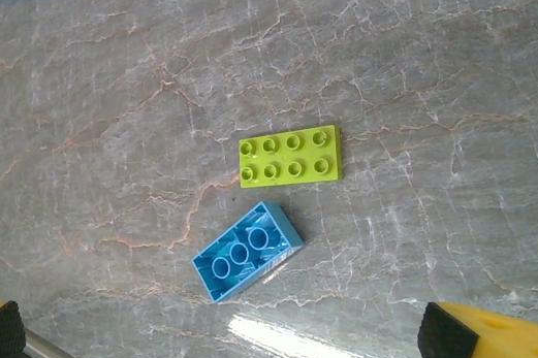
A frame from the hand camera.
As pictured, is the lime brick @ [305, 156] to the right or the left of the gripper fingers?
Right.
With respect to the picture, does the light blue lego @ [263, 238] head down or up to reach the lime brick @ [305, 156]?
Up.
Quick question: does the light blue lego @ [263, 238] need to move left to line up with the motionless gripper? True or false?
True.
